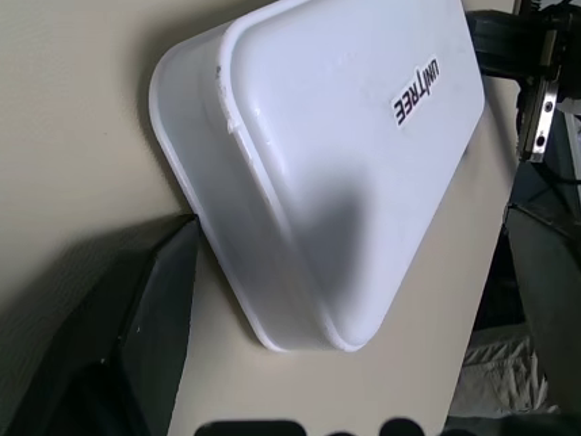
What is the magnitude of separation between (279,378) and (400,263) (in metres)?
0.050

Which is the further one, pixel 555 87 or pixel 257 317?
pixel 555 87

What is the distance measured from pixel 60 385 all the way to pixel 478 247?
330 millimetres

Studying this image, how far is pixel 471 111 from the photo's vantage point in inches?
9.72

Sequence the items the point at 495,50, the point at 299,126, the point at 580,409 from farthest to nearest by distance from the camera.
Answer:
the point at 495,50 → the point at 299,126 → the point at 580,409

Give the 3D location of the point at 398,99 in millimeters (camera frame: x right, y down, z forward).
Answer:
(36, -39, 175)

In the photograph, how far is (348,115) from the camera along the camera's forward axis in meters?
0.145

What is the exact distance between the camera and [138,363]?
3.41 inches

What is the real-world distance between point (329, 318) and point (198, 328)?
3.3 cm

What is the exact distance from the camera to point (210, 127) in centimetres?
11.7

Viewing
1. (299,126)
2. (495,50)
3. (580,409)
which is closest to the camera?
(580,409)

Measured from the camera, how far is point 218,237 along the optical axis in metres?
0.135

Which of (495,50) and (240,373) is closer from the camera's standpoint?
(240,373)

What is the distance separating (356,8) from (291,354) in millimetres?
106

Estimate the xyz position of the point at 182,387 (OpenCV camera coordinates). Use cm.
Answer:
(-2.6, 4.0, 12.9)

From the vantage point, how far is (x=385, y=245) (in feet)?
0.514

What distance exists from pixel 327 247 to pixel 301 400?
63 mm

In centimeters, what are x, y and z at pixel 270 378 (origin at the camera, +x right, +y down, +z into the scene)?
(-0.6, 4.7, 15.7)

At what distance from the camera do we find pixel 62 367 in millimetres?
78

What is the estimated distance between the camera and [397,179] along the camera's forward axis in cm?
16.8

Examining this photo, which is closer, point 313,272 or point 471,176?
point 313,272

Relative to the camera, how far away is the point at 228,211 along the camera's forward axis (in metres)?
0.128

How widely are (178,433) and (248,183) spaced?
0.061 meters
